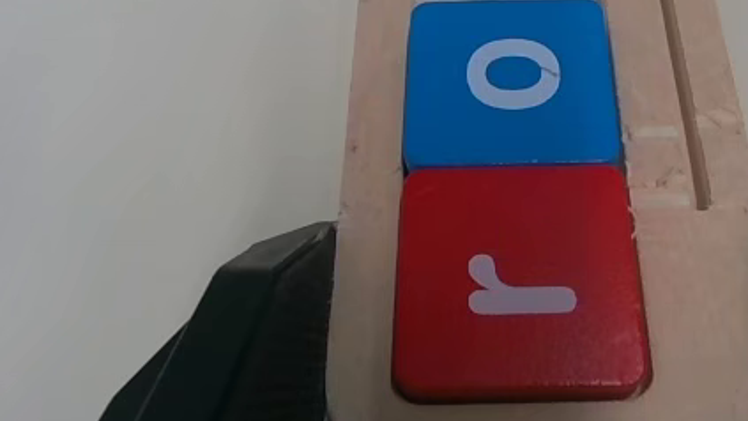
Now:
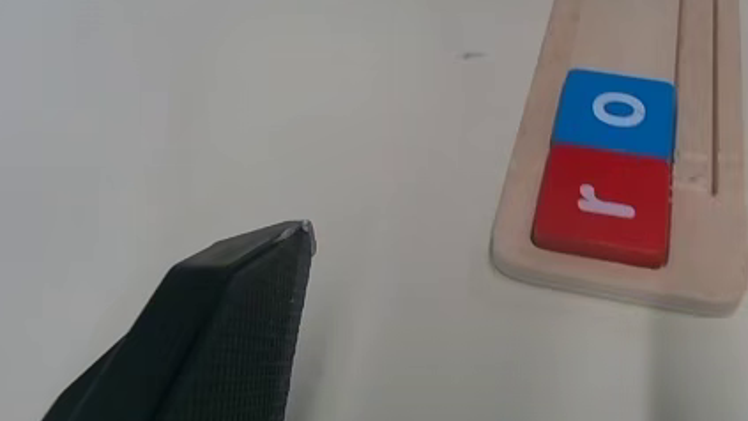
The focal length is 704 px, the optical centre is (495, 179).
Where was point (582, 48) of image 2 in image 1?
out of view
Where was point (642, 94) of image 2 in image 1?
[549, 33]
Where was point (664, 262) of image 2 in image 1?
[645, 382]
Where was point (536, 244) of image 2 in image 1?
[410, 400]
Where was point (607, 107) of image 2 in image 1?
[492, 72]
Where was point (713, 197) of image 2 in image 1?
[703, 212]
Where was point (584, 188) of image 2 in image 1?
[476, 264]
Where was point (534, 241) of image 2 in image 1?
[405, 395]
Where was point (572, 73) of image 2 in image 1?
[419, 13]
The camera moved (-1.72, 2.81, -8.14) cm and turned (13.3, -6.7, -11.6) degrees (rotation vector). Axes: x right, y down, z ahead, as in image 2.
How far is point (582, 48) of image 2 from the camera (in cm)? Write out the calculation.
Same point in image 1: out of view, so can't triangulate
Depth ≈ 20.8 cm
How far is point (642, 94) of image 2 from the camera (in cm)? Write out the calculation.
Same point in image 1: (549, 33)
Lens distortion: small
Corrected for the turn = (549, 33) rotated by (-13.3, 6.7, 11.6) degrees = (643, 219)
Parallax in y = 219 - 94 = 125 px
Pixels from centre = 219 - 179 = 40 px
Depth = (focal length × move down - pixels from centre × move ahead) / parallax = (704 × 2.81 - 40 × (-8.14)) / 125 = (1978.24 - (-325.6)) / 125 = 2303.84 / 125 = 18.4 cm
